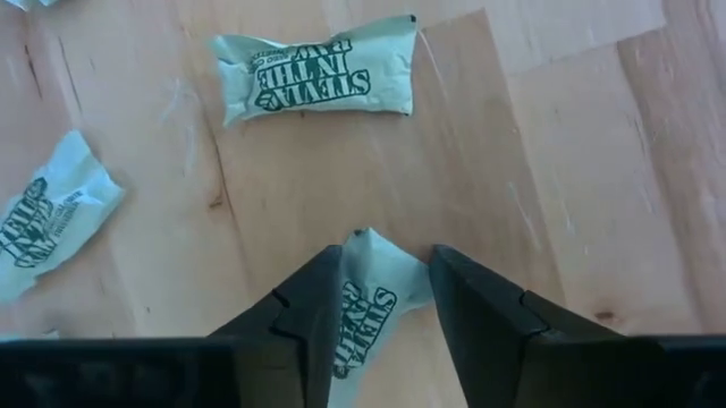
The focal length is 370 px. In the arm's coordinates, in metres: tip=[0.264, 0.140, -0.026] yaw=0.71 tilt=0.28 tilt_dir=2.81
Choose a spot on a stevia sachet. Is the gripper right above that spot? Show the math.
Stevia sachet: pixel (369, 297)
Spot straight below the gripper: (396, 264)
Offset right in the image ≈ -0.008 m
Offset up in the image ≈ -0.009 m
Image right, in the arm's axes = (cos(yaw), sin(yaw)) = (cos(0.71), sin(0.71)) = (0.758, 0.652)
Image up, in the arm's axes = (-sin(yaw), cos(yaw)) = (-0.652, 0.758)
Move = offset right × image right + offset up × image up = -0.008 × (0.758, 0.652) + (-0.009) × (-0.652, 0.758) = (0.000, -0.012) m
Target = tip + move = (0.264, 0.140) + (0.000, -0.012) = (0.264, 0.128) m
Length of the move = √(0.000² + (-0.012)²) = 0.012 m
Lined up (within 0.02 m)? 0.012 < 0.02, so yes
